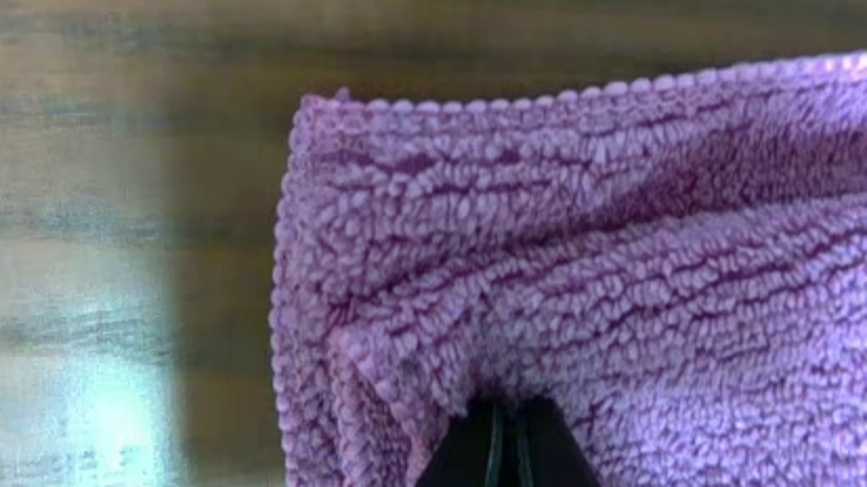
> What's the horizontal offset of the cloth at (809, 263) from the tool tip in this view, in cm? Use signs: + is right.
+4.2
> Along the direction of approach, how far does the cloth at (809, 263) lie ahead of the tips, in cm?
0.7
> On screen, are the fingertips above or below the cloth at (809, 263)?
below
